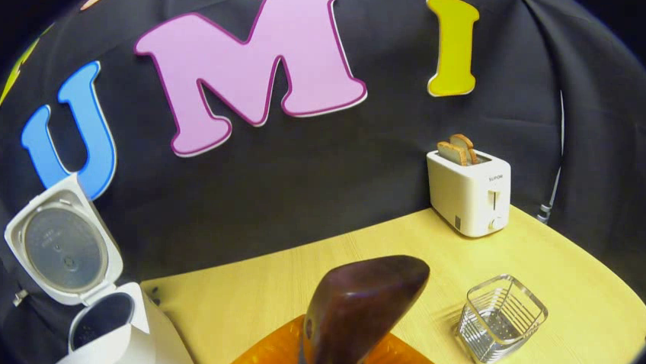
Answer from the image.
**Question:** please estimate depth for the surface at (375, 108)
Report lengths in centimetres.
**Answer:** ~45.2 centimeters.

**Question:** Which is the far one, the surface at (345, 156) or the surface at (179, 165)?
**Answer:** The surface at (345, 156).

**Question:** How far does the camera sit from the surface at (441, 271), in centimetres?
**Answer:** ~39.0 centimeters.

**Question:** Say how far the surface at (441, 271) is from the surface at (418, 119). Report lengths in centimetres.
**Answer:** ~35.7 centimeters.

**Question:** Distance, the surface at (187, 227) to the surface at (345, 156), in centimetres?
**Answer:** ~39.2 centimeters.

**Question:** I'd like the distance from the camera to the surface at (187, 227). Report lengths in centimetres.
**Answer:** ~48.4 centimeters.

